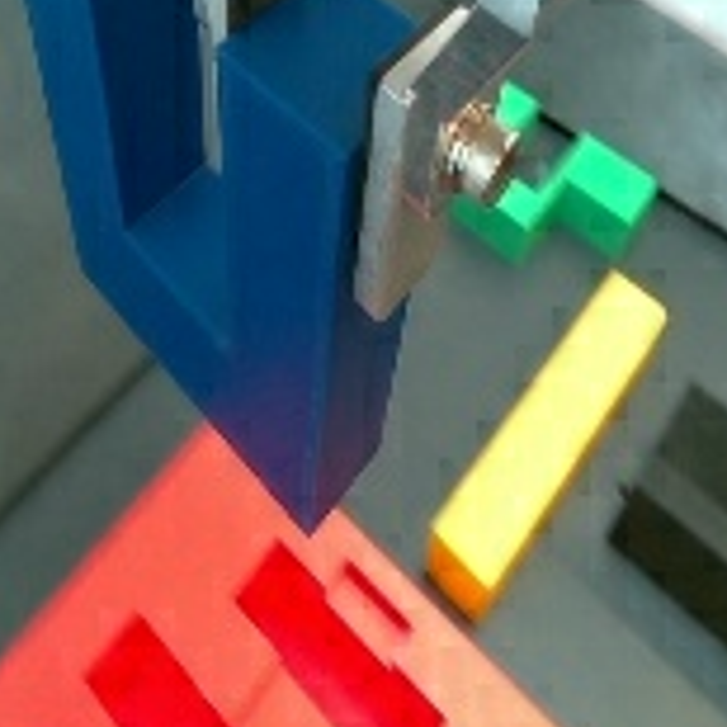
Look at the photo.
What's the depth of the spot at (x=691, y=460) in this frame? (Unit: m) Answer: 0.472 m
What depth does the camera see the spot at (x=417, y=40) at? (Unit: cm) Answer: 12.3 cm
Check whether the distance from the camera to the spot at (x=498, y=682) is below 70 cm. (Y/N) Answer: Y
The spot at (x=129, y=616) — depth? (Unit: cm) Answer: 34.7 cm
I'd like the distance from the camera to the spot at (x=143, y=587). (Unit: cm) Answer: 35.4 cm
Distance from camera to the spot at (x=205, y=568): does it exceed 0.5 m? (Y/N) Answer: N
